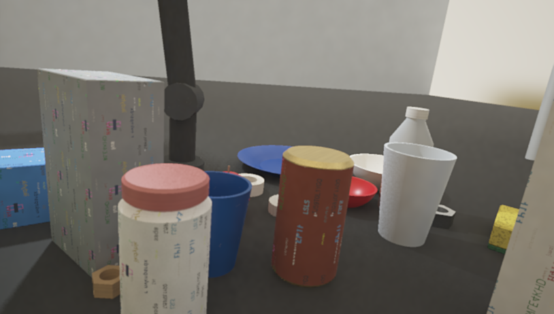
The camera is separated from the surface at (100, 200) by 27.6 centimeters.
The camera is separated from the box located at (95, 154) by 26.4 centimeters.
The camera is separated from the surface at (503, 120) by 219.1 centimeters.
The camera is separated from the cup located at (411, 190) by 38.4 centimeters.
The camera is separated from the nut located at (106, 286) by 27.0 centimeters.
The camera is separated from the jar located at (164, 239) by 20.4 centimeters.
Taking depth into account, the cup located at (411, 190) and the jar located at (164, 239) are 28.7 centimeters apart.
